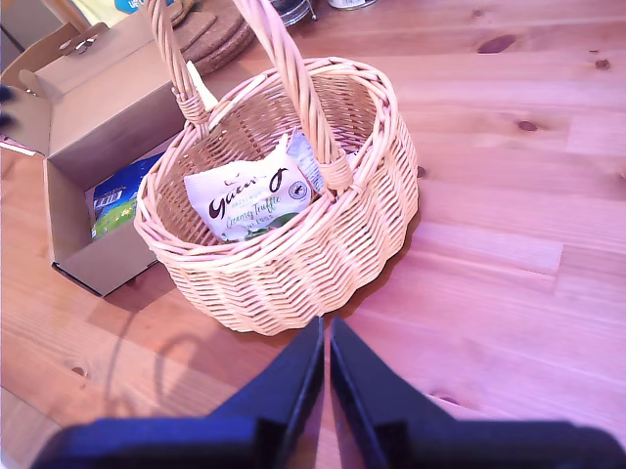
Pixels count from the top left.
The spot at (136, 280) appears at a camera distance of 0.461 m.
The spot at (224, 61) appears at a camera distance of 0.653 m.
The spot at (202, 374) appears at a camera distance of 0.369 m.
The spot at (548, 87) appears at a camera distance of 0.426 m.
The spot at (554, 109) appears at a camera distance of 0.408 m.
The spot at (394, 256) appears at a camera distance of 0.371 m.
